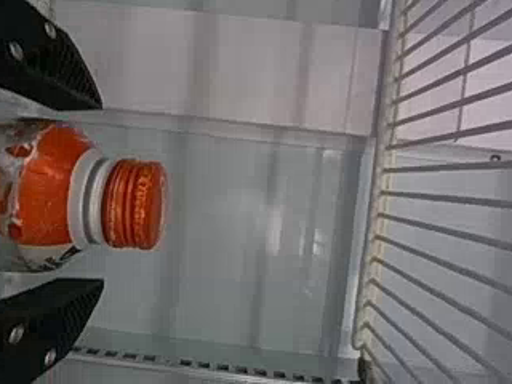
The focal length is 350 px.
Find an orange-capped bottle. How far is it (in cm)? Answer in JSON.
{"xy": [37, 199], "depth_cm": 12.5}
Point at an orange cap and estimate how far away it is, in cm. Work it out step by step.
Location: (132, 205)
Opposite edges: (130, 246), (136, 160)
Size in pixels = sqrt((136 - 130)**2 + (246 - 160)**2) = 86 px
Physical size ~ 3.5 cm
Depth = focal length * physical size / size in pixels = 350 * 3.5 / 86 = 14.2 cm
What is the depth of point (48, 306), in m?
0.13
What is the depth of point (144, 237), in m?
0.14
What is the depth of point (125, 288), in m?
0.30
